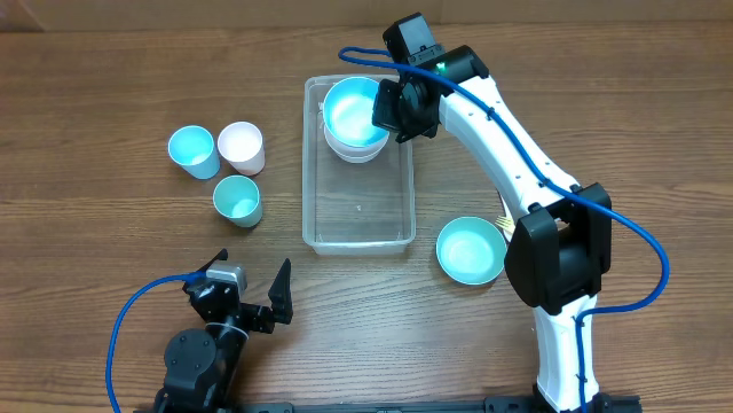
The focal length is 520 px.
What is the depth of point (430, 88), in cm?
61.0
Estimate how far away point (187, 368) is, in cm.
57.1
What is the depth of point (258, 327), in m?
0.717
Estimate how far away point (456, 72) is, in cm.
60.1
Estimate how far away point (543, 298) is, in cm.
53.7
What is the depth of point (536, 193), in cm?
51.5
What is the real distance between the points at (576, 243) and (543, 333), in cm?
13.0
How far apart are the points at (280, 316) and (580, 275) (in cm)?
39.2
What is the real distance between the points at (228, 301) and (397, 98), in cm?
36.8
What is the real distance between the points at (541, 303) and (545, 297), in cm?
0.8
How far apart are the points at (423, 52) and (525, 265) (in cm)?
30.0
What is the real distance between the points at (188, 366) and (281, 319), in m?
0.176
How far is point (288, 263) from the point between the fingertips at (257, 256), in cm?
5.2
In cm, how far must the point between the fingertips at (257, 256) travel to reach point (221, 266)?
5.5
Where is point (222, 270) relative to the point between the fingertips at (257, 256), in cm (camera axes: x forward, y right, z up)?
0.6, -5.2, -2.1
